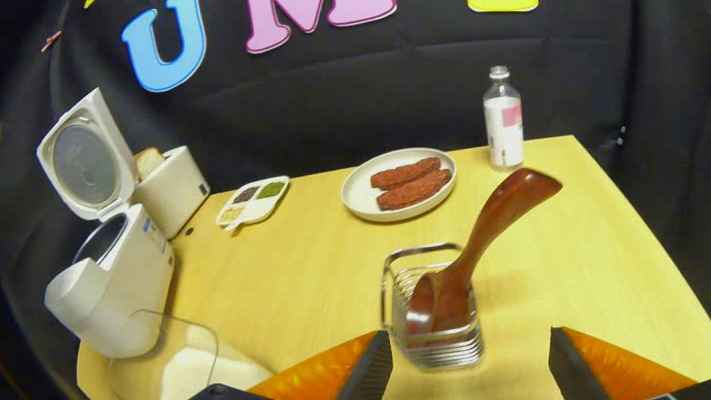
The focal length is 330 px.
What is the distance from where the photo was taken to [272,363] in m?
0.33

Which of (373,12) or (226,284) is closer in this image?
(226,284)

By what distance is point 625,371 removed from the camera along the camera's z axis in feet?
0.22

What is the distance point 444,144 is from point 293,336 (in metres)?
0.60

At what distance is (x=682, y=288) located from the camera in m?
0.19

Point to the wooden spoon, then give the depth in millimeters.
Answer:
(475, 248), 193 millimeters

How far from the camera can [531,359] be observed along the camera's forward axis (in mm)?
228

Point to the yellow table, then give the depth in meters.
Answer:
(305, 268), 0.465 meters

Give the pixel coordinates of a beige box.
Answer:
(170, 188)

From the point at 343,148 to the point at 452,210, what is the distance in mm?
410

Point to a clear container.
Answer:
[170,363]

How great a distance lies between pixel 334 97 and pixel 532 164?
471mm

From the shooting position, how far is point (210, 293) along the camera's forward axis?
19.27 inches

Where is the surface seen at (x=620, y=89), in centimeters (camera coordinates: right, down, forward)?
(66.0, -34.3, 57.5)

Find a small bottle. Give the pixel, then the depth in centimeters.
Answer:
(504,118), 44.5 centimeters

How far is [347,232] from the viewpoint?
0.51 metres

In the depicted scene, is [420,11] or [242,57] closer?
[420,11]

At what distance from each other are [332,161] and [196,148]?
424mm

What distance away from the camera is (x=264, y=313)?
0.41m

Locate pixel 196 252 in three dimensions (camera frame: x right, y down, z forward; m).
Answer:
(-0.353, 0.121, 0.617)

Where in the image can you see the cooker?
[110,283]

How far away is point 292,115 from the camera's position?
759mm

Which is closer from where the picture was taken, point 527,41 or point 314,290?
point 314,290
